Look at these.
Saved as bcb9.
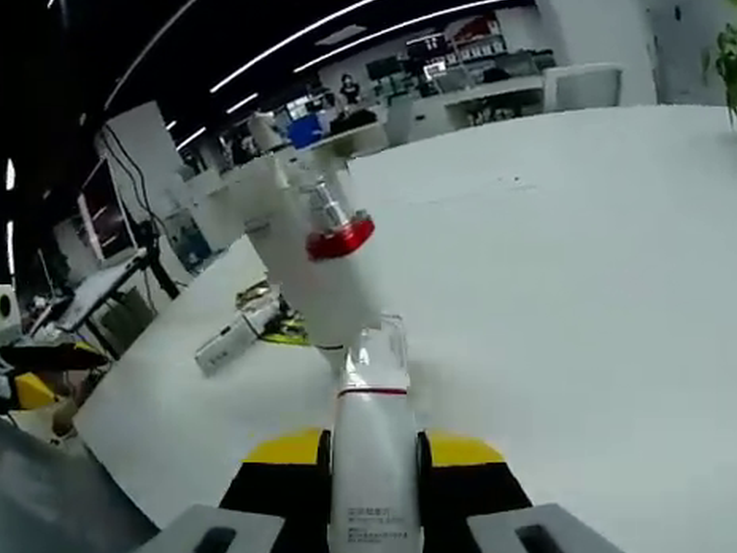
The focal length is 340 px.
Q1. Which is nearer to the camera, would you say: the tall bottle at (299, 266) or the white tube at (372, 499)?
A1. white tube

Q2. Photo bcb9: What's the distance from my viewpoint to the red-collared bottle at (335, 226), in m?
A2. 0.195

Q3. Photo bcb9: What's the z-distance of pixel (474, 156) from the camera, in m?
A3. 0.692

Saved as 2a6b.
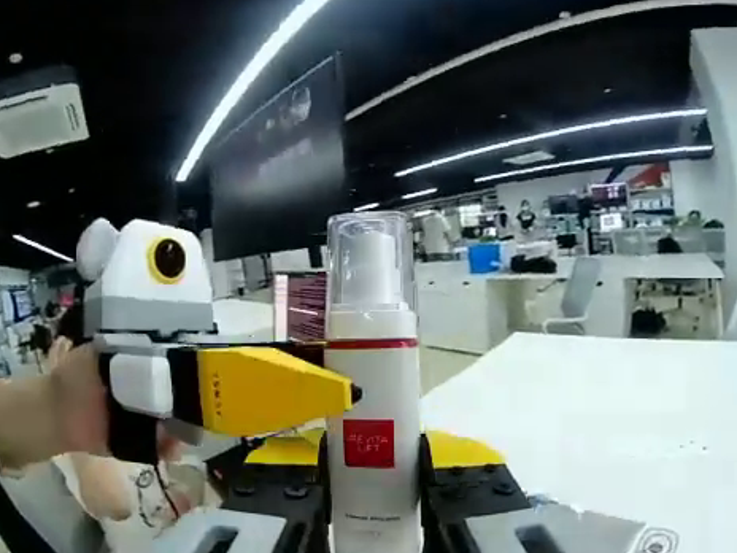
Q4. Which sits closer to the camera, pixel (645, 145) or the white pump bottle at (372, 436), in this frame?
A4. white pump bottle at (372, 436)

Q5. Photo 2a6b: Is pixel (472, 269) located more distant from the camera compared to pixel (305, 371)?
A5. yes

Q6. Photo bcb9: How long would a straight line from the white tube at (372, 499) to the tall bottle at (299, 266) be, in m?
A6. 0.176

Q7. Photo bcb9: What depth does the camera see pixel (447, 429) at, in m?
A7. 0.203

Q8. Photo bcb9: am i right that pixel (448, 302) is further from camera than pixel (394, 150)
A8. no

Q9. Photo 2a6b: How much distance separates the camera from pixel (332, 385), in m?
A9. 0.086

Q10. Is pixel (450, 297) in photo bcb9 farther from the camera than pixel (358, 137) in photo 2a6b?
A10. no

